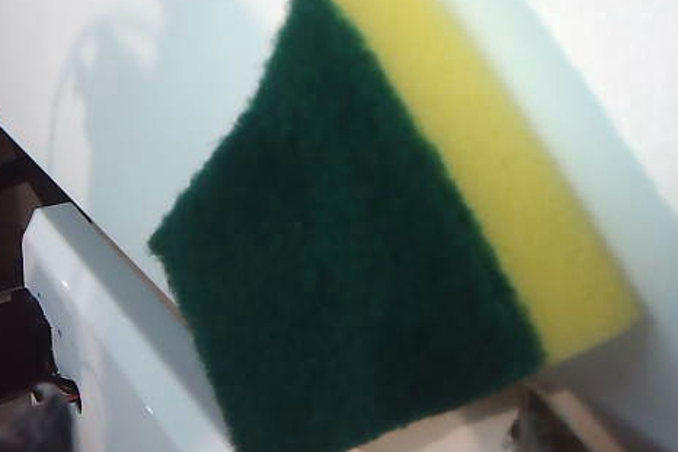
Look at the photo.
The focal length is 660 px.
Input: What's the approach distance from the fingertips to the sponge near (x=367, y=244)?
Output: 24 millimeters.
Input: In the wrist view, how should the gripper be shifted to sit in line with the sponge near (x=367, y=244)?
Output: 10 millimeters to the right, 8 millimeters up.
